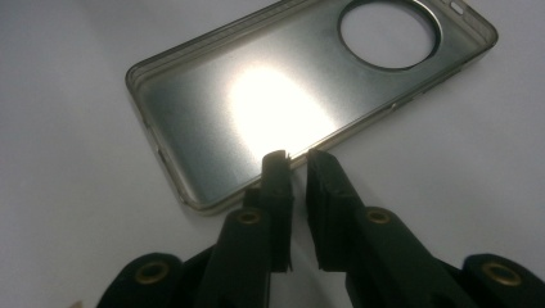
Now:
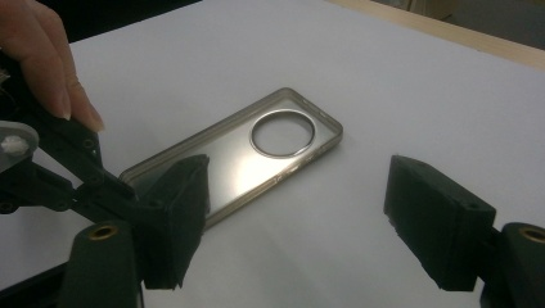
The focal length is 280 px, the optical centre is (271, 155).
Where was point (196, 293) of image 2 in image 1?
hidden
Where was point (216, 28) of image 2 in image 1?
out of view
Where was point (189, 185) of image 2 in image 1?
on the gripper
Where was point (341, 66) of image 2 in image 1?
out of view
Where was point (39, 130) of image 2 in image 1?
moved
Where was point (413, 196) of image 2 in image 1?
on the gripper
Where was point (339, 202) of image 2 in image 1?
[485, 157]
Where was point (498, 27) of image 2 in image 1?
out of view
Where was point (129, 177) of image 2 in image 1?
[144, 76]
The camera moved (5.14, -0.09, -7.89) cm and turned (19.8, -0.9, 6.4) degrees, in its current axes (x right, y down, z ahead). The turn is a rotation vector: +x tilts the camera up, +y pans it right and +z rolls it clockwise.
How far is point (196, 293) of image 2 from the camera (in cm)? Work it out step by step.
In image 1: hidden, so can't triangulate
Depth by eye ≈ 16.1 cm
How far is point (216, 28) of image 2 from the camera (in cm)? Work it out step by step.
In image 1: out of view, so can't triangulate
Depth by eye ≈ 39.2 cm
